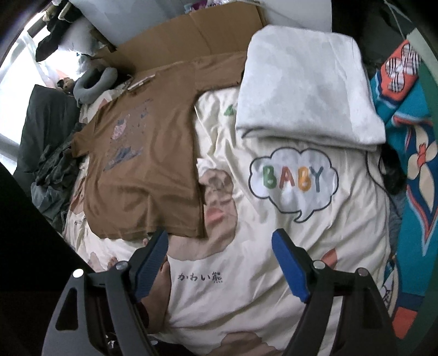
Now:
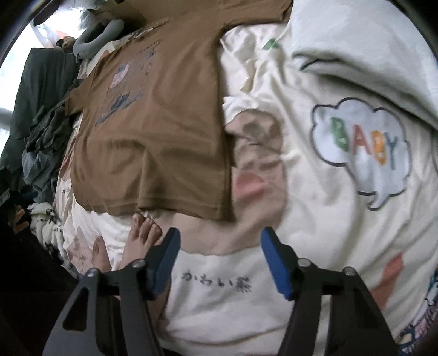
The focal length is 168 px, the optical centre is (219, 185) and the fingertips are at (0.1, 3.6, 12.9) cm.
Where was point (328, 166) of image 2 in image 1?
[259, 200]
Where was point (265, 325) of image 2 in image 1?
[234, 306]
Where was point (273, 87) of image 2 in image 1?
[227, 150]
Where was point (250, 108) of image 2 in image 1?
[211, 168]
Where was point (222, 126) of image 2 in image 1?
[196, 179]
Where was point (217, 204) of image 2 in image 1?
[196, 227]
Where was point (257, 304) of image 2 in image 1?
[227, 291]
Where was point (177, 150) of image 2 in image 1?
[171, 196]
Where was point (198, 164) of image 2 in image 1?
[184, 204]
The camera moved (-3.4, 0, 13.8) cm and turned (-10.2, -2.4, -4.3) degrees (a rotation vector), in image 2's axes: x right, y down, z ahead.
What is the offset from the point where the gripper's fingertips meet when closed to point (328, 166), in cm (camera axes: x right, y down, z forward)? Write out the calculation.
Match in image 1: (259, 200)
Lens distortion: too large to triangulate
Depth ≈ 14.9 cm
Right of the camera ≈ 11.4 cm
Down from the camera ≈ -1.9 cm
From the fingertips = (right, down, depth) - fingertips = (11.4, -1.9, 14.9) - (0.1, 3.6, 12.9) = (11.3, -5.5, 2.0) cm
Would closing now pinch that exact spot? no
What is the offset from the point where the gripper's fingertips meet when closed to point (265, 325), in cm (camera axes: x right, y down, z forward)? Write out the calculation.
Match in image 1: (234, 306)
Lens distortion: too large to triangulate
Depth ≈ 15.6 cm
Right of the camera ≈ 6.0 cm
Down from the camera ≈ 18.4 cm
From the fingertips = (right, down, depth) - fingertips = (6.0, 18.4, 15.6) - (0.1, 3.6, 12.9) = (5.9, 14.8, 2.7) cm
Would closing now pinch that exact spot? no
